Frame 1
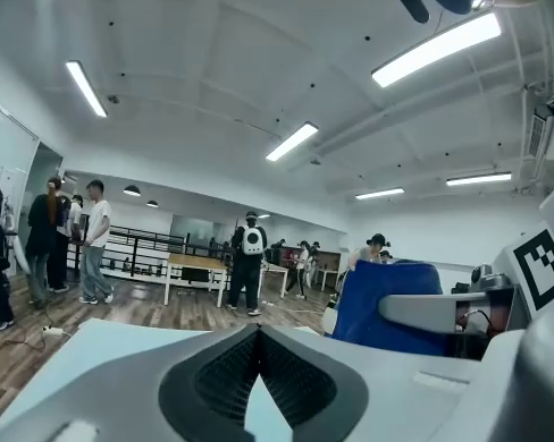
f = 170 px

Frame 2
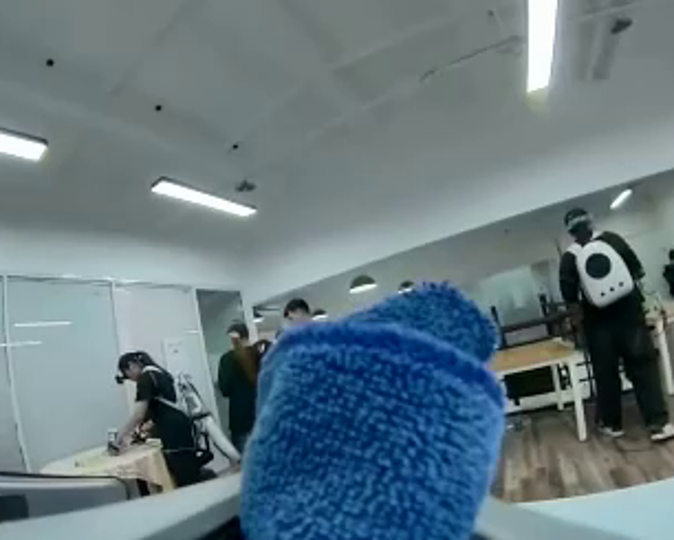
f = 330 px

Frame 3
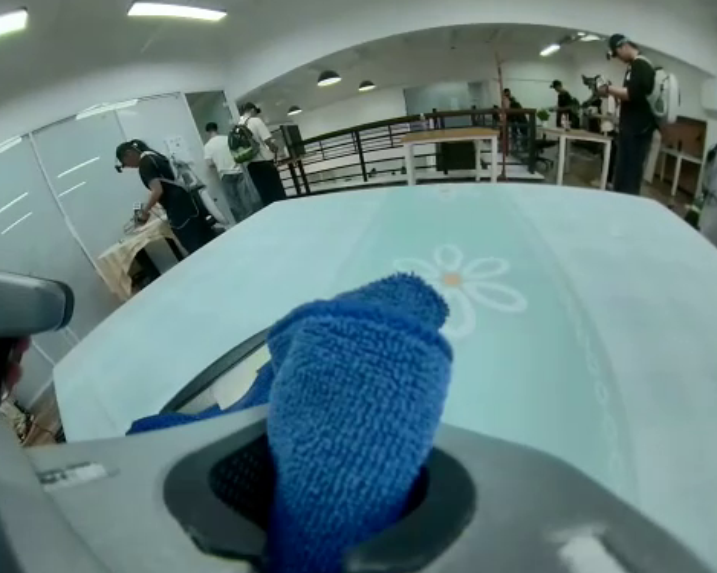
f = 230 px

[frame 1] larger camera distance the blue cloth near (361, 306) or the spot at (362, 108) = The spot at (362, 108).
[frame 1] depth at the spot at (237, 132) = 340cm.
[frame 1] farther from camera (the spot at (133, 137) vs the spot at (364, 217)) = The spot at (364, 217).
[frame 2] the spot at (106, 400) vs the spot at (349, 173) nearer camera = The spot at (106, 400).
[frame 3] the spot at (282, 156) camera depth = 279cm.
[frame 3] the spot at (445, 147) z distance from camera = 306cm.
